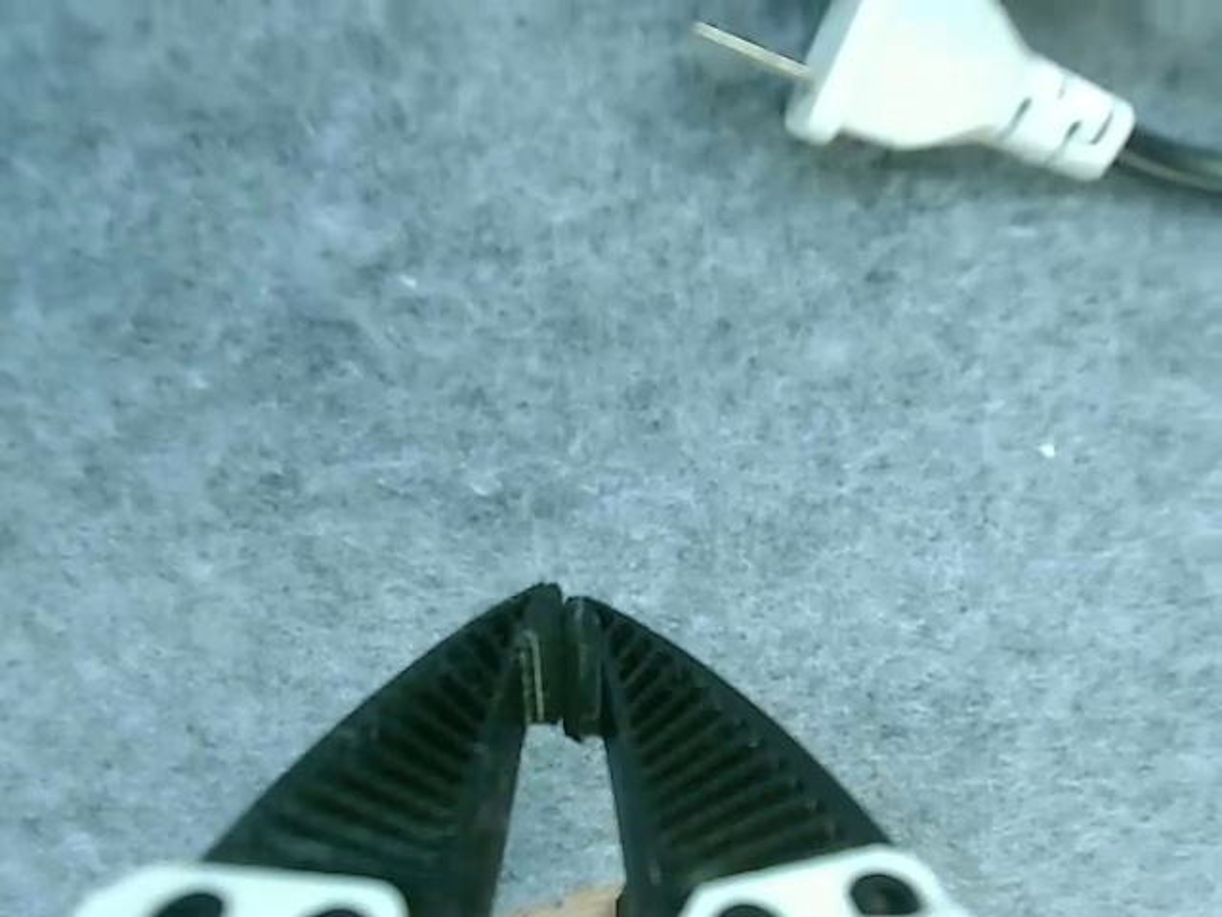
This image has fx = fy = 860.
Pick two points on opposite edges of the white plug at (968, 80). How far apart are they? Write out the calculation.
Physical span: about 3.9 cm
Opposite edges: (807, 59), (1125, 101)
Span in the image = sqrt((1125 - 807)^2 + (101 - 59)^2) = 321 px
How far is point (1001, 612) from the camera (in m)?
0.140
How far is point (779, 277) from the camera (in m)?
0.116
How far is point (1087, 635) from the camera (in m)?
0.142
